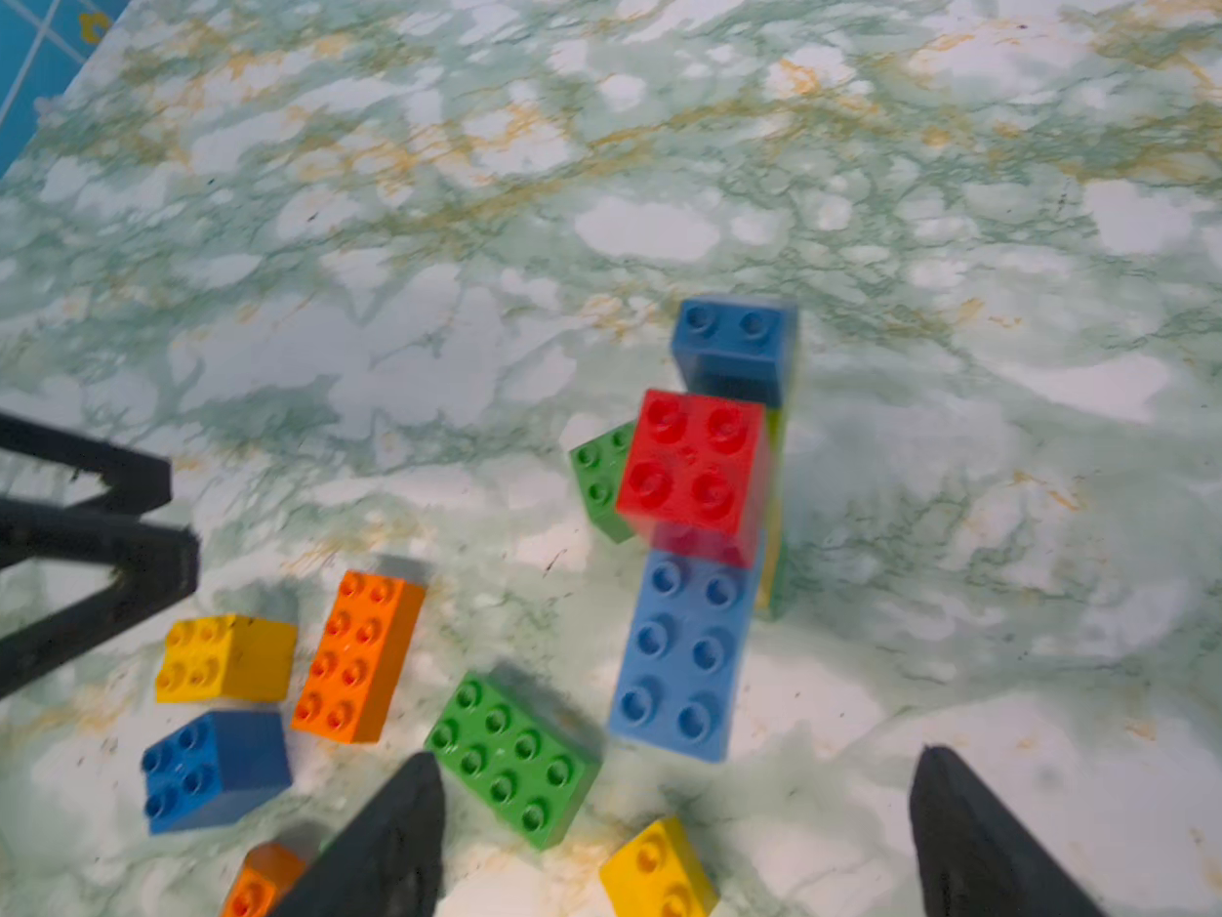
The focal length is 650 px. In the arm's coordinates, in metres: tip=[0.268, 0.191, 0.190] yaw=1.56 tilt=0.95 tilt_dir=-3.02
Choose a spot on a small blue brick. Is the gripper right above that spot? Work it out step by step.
Small blue brick: pixel (219, 763)
Where the gripper would land: (745, 783)
Offset right in the picture ≈ -0.205 m
Offset up in the picture ≈ 0.004 m
Picture right, in the arm's axes = (cos(yaw), sin(yaw)) = (cos(1.56), sin(1.56)) = (0.011, 1.000)
Picture up, in the arm's axes = (-sin(yaw), cos(yaw)) = (-1.000, 0.011)
Move = offset right × picture right + offset up × picture up = -0.205 × (0.011, 1.000) + 0.004 × (-1.000, 0.011) = (-0.006, -0.205) m
Target = tip + move = (0.268, 0.191) + (-0.006, -0.205) = (0.262, -0.014) m
Length of the move = √((-0.006)² + (-0.205)²) = 0.205 m
Lined up (within 0.02 m)? 0.205 ≥ 0.02, so no
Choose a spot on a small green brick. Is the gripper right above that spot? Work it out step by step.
Small green brick: pixel (518, 767)
Where the gripper would land: (745, 783)
Offset right in the picture ≈ -0.084 m
Offset up in the picture ≈ 0.004 m
Picture right, in the arm's axes = (cos(yaw), sin(yaw)) = (cos(1.56), sin(1.56)) = (0.011, 1.000)
Picture up, in the arm's axes = (-sin(yaw), cos(yaw)) = (-1.000, 0.011)
Move = offset right × picture right + offset up × picture up = -0.084 × (0.011, 1.000) + 0.004 × (-1.000, 0.011) = (-0.005, -0.084) m
Target = tip + move = (0.268, 0.191) + (-0.005, -0.084) = (0.263, 0.107) m
Length of the move = √((-0.005)² + (-0.084)²) = 0.084 m
Lined up (within 0.02 m)? 0.084 ≥ 0.02, so no
